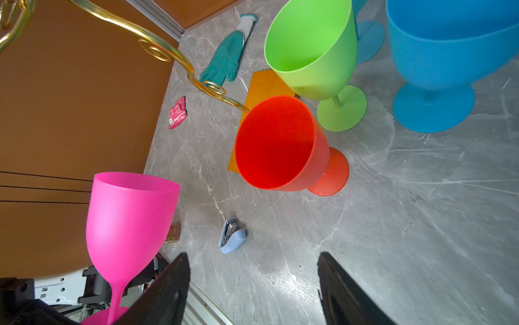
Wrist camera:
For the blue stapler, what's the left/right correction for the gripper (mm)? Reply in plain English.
The horizontal offset in the image from the tool tip to the blue stapler is 35 mm to the left.
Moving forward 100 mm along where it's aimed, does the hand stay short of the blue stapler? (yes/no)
Yes
